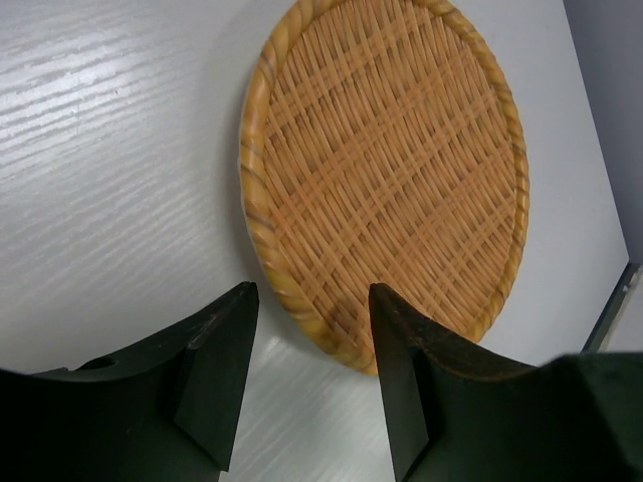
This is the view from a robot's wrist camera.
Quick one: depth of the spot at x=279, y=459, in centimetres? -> 15.3 cm
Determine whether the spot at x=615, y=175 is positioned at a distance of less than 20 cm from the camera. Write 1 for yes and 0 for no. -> 0
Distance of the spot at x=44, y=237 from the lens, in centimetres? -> 10.9 cm
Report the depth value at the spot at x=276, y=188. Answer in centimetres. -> 13.4 cm
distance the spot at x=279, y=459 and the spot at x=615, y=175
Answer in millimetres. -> 380 mm
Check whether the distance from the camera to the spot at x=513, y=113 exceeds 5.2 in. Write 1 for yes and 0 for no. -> 1
